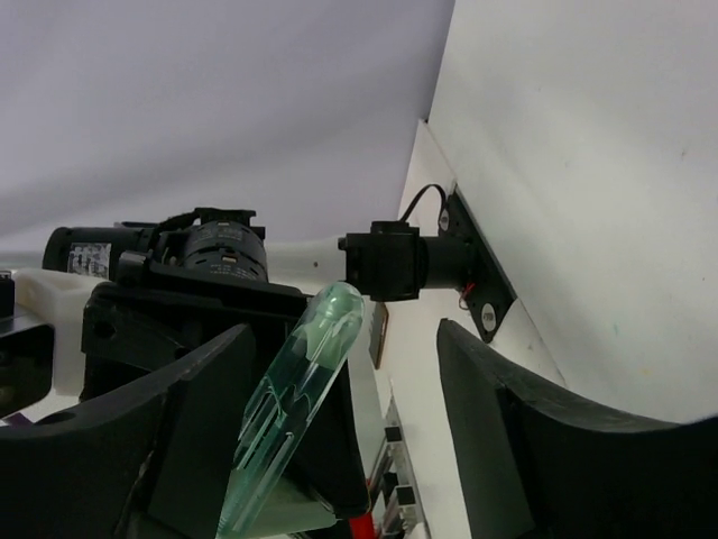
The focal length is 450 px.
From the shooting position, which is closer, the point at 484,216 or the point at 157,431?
the point at 157,431

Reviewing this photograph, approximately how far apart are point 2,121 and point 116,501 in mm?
714

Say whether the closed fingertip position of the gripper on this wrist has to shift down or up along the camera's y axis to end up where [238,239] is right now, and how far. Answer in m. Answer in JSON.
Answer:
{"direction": "up", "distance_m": 0.038}

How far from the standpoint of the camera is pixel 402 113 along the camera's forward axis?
2.280ft

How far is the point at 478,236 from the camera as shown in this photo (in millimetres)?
504

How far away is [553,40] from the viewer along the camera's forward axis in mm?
369

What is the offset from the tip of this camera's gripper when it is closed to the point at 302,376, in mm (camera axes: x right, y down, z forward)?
(-12, 11, -19)

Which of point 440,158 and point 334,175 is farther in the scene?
point 334,175

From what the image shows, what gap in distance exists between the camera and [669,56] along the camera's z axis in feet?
0.847

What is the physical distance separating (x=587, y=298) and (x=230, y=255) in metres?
0.258

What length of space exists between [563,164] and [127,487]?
371 millimetres

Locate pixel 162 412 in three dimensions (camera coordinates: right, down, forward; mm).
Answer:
(-37, 26, 81)

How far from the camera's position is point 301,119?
673 millimetres

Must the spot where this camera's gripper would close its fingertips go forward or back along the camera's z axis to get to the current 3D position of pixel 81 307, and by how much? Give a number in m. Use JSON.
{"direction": "forward", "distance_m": 0.030}

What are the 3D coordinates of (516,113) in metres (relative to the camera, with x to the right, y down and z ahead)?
(0.151, -0.155, 0.430)

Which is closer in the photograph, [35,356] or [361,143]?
[35,356]

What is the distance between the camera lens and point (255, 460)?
0.412 ft

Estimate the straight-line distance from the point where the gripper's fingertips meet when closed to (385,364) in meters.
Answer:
0.840

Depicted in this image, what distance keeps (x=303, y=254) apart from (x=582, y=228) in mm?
281

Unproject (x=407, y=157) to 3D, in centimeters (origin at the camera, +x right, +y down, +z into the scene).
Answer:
(7.9, -19.6, 75.7)

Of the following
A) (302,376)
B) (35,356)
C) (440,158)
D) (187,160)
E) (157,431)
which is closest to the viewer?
(157,431)

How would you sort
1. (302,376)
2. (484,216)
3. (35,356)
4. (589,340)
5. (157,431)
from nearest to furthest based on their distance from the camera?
(157,431) < (302,376) < (35,356) < (589,340) < (484,216)

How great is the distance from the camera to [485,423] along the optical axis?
93 mm

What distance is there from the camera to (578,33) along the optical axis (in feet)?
1.109

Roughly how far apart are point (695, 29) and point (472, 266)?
29.5 cm

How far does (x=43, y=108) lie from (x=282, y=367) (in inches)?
25.43

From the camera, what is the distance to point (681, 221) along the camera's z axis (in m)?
0.251
